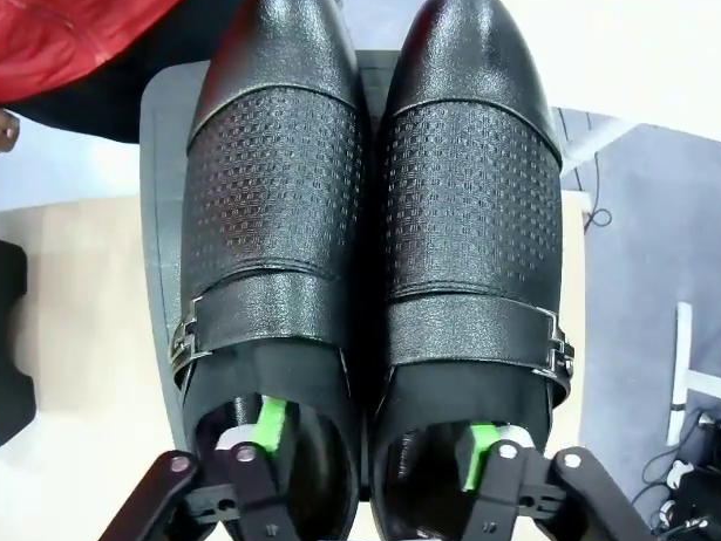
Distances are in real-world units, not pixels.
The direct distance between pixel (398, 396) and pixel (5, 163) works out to 158.8 centimetres.
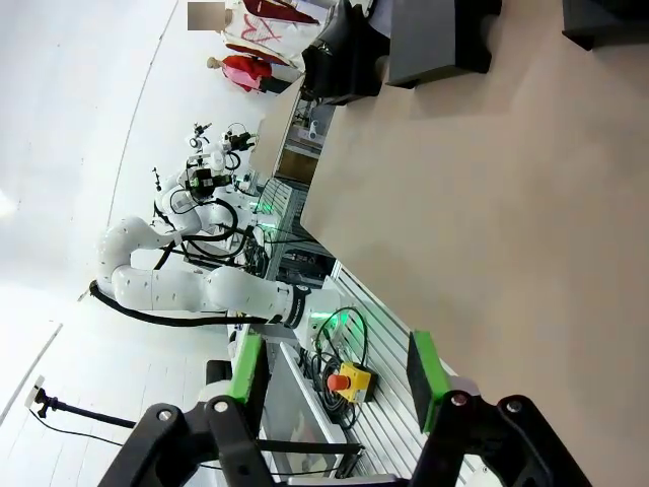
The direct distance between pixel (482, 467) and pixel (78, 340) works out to 419.8 centimetres.
